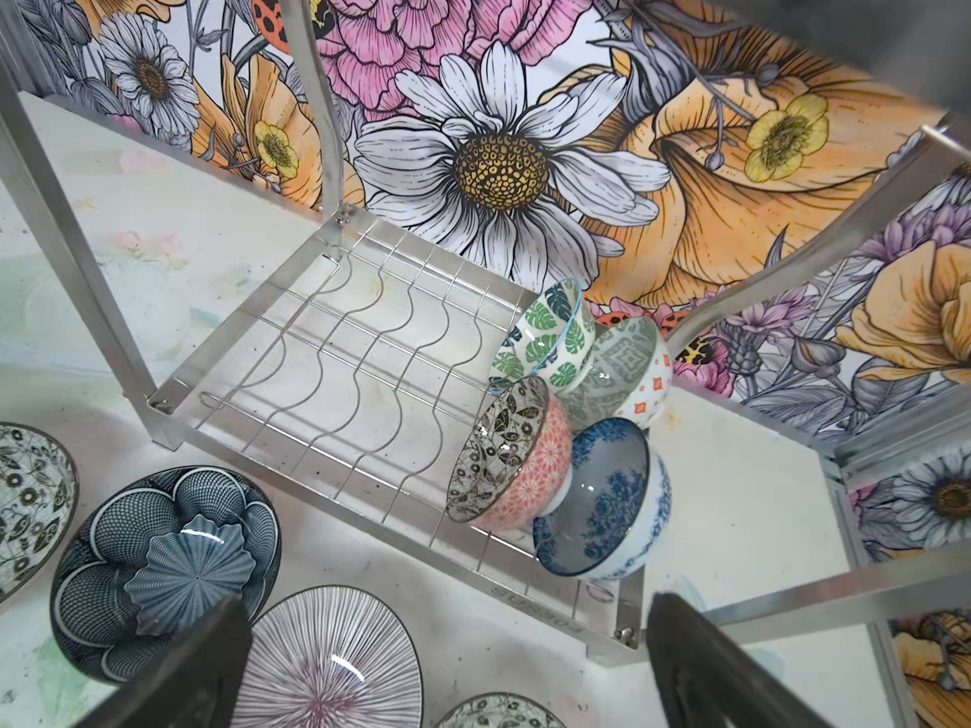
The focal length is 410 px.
Input: Before grasping, the arm should get the grey-patterned bowl at <178, 543> into the image centre. Should the camera yaw right or left?
Output: left
Input: If air were blown at the grey-patterned bowl at <178, 543> from the outside inward toward the photo's middle, which way would the grey-patterned bowl at <178, 543> be pushed, right or left?
Output: right
